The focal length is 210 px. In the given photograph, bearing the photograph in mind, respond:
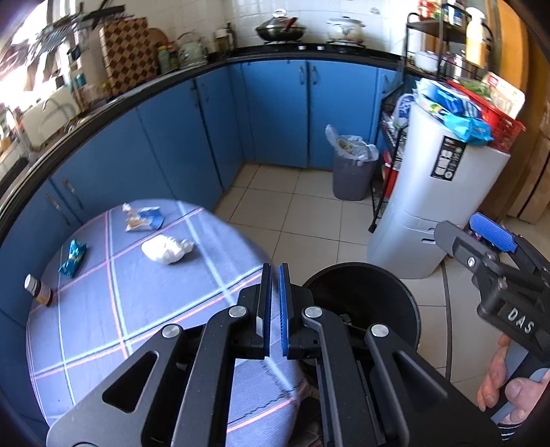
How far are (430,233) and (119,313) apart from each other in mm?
888

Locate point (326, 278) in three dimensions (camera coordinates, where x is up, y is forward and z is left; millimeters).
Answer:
(-96, 341, -87)

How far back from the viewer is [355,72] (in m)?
0.844

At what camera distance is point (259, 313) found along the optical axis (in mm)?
82

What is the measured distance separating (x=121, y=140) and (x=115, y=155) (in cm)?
5.3

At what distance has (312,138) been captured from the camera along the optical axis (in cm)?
121.7

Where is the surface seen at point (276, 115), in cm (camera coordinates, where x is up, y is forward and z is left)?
(63.1, 115.4, -1.6)

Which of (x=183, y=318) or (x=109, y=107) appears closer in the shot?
(x=183, y=318)

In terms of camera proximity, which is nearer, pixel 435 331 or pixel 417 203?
pixel 417 203

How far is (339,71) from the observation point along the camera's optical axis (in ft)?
2.851

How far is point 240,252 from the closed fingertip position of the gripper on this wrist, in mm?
167

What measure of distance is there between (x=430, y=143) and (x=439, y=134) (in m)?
0.041

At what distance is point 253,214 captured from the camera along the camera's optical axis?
1.182m

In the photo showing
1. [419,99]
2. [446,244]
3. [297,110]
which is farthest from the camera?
[297,110]

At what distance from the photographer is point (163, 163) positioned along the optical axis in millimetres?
735

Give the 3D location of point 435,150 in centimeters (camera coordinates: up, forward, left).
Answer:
(18.5, 41.4, -42.2)

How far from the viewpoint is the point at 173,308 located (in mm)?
237

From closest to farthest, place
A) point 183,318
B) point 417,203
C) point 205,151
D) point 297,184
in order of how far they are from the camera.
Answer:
1. point 183,318
2. point 417,203
3. point 205,151
4. point 297,184

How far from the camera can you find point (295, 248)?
1014mm

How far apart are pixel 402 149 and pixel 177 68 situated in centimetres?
142.9

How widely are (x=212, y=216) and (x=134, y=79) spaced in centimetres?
107.0

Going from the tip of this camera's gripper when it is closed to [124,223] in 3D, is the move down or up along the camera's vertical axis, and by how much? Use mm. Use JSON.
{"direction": "up", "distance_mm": 30}

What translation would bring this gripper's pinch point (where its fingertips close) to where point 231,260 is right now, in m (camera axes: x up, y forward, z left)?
(-0.019, 0.152, 0.058)

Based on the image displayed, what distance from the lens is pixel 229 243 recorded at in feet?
0.987

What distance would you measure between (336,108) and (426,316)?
1.156 meters

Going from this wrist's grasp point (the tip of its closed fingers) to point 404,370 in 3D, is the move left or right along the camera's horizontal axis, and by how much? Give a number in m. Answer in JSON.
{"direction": "right", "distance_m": 0.044}

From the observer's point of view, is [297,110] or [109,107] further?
[297,110]
